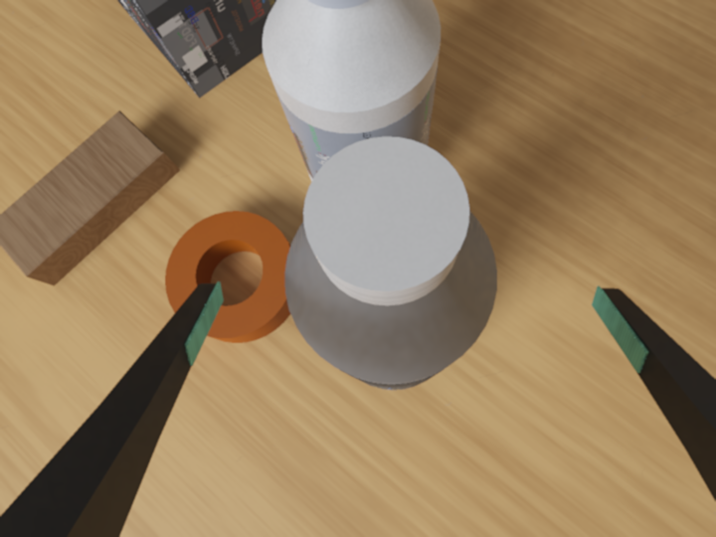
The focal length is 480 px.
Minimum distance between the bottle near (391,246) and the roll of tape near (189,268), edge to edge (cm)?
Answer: About 2.0 cm.
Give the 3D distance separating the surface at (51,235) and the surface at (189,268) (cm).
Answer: About 7.2 cm.
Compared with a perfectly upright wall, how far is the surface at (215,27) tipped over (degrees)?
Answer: About 0°.
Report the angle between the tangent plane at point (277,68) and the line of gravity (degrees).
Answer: About 35°.
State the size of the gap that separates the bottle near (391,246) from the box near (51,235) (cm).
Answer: About 11.4 cm.
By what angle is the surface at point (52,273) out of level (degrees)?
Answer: About 90°.
